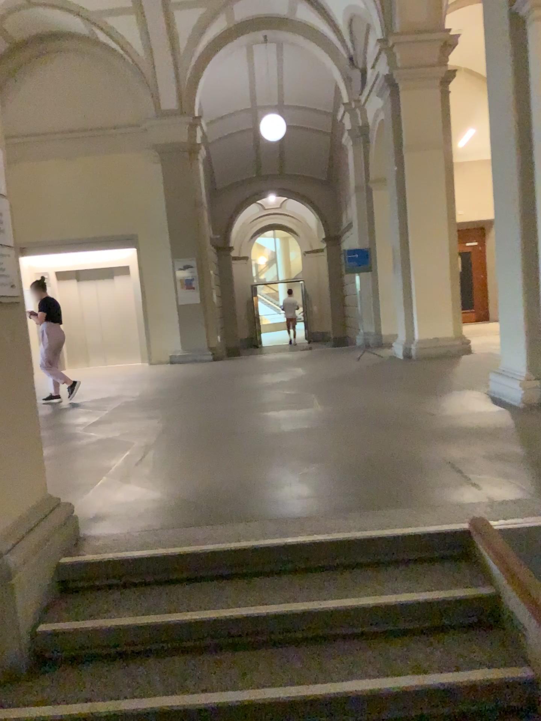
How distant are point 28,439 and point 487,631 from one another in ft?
6.69

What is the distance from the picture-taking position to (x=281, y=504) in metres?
3.13

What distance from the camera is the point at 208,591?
98.0 inches

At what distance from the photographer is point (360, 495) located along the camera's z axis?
317 cm

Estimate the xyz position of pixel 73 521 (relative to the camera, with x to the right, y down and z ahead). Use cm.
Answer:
(-95, 78, 286)

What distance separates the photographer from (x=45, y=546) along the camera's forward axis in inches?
99.3

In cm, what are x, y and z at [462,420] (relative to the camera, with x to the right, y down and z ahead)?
(148, 48, 467)

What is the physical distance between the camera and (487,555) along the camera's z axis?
7.56ft

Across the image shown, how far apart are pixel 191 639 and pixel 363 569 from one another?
0.77 meters

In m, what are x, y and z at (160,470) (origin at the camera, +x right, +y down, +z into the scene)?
(-0.73, 0.74, 3.94)

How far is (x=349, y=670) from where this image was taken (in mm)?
2131

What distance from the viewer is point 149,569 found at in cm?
260

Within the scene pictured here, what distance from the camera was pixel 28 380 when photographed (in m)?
2.71

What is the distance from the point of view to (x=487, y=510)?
2.80 meters

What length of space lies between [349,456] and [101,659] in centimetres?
208

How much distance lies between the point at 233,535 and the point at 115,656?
2.32ft

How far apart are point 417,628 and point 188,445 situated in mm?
2567
